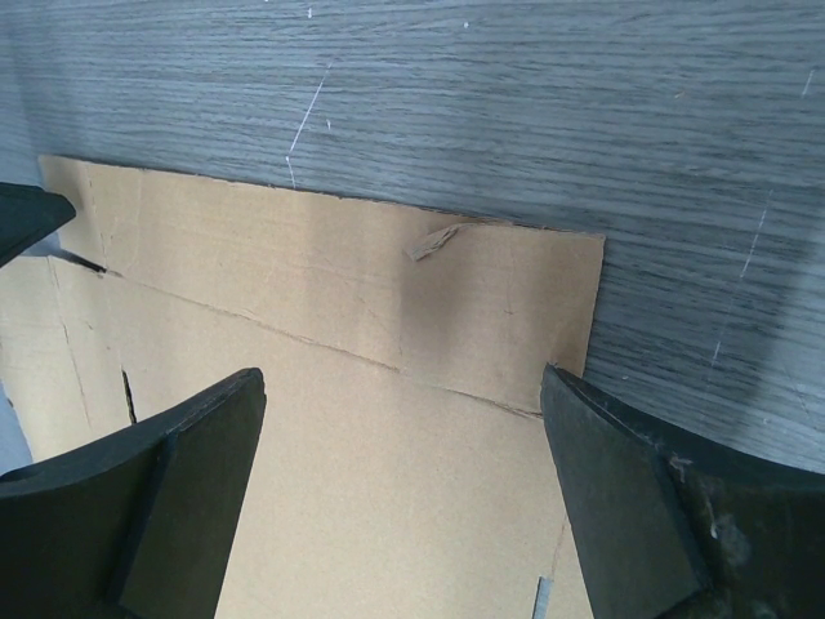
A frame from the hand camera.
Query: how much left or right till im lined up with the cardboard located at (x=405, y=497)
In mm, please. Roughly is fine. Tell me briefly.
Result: Something like 2 millimeters to the right.
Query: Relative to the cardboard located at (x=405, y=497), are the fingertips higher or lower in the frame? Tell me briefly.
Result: In the frame, the fingertips appear higher than the cardboard located at (x=405, y=497).
